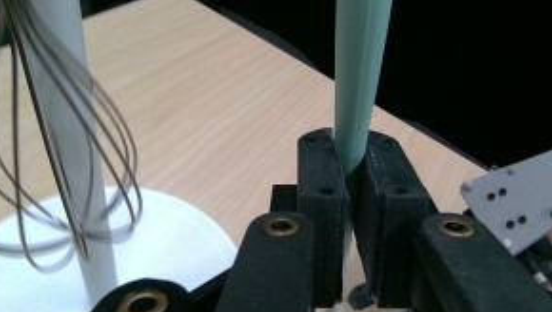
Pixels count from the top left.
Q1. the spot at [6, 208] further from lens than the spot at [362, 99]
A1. yes

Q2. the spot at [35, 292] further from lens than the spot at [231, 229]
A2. no

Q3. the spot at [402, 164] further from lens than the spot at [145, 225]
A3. no

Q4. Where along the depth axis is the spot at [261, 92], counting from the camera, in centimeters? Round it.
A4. 52

